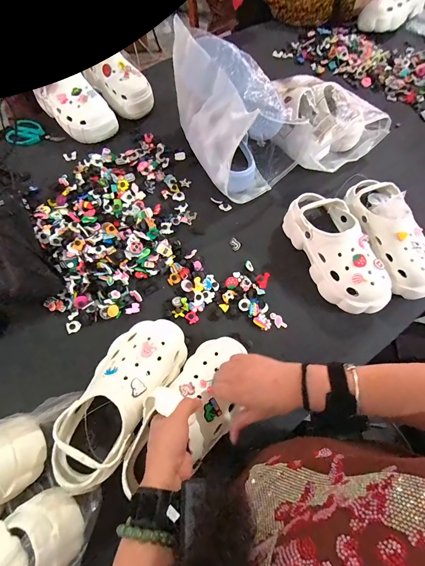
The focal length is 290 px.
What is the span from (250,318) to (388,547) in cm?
41.5

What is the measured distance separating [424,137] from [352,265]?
1.878ft

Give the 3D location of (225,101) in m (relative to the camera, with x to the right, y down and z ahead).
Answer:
(0.027, -0.377, 0.610)

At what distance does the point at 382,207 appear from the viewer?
573 millimetres

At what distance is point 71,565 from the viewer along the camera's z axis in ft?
1.348

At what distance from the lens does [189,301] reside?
0.582 metres

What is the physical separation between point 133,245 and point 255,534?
1.639 feet

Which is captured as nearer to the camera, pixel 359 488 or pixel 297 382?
pixel 359 488

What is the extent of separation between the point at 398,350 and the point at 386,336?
1.324 ft

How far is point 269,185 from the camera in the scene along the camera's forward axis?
701mm

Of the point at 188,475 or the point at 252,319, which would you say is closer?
the point at 188,475

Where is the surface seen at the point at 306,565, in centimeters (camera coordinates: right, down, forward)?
(5.9, 17.9, 18.6)

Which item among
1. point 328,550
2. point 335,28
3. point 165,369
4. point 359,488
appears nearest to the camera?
point 328,550

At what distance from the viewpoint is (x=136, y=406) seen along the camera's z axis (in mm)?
429

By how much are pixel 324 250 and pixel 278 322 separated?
0.544ft

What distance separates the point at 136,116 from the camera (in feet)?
2.515

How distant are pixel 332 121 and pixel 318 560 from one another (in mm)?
709

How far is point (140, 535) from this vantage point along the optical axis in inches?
11.89

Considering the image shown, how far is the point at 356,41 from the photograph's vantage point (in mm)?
909

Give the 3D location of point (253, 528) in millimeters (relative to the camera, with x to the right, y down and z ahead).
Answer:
(37, 220, 262)

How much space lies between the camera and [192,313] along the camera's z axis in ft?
1.891

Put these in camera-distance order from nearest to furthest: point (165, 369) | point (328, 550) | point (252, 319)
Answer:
point (328, 550) → point (165, 369) → point (252, 319)

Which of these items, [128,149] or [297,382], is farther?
[128,149]
